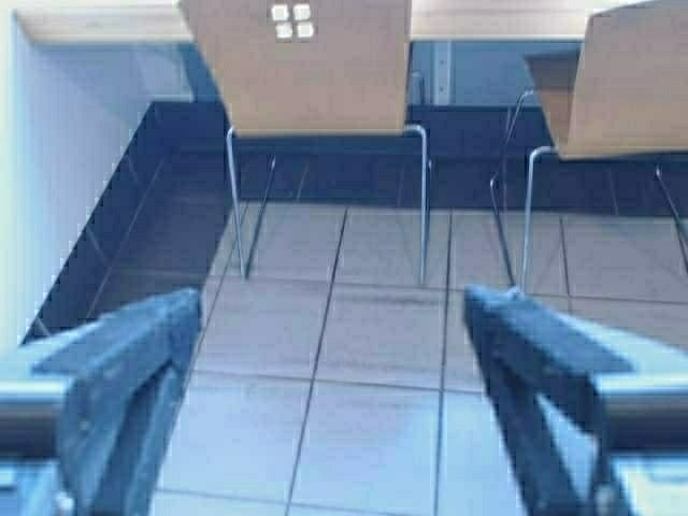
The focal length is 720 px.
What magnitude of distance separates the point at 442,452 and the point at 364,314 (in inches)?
14.73

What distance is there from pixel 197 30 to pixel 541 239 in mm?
954

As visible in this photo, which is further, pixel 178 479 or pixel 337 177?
pixel 337 177

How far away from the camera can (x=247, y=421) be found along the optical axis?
148.6 centimetres

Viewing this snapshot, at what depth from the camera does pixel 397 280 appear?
1.69 m

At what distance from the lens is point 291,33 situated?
1.18 m

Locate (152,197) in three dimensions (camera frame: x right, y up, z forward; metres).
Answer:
(-0.535, 0.226, 1.981)

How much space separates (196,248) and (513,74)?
90.6 centimetres

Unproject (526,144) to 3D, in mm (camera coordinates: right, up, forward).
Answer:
(486, 355, 1878)

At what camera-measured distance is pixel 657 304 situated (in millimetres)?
1540

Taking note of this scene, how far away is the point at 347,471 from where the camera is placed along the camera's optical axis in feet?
4.61

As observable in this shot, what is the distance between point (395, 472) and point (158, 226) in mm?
940

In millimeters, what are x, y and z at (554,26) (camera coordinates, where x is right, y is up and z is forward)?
(354, 423, 1184)

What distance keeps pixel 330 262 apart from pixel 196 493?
638 millimetres

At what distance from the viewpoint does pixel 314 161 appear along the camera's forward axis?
2.01 m

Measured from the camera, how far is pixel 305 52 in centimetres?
120.5

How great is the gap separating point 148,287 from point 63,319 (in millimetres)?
221

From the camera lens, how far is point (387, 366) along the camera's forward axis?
1538mm

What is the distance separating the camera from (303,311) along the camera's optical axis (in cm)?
165.8
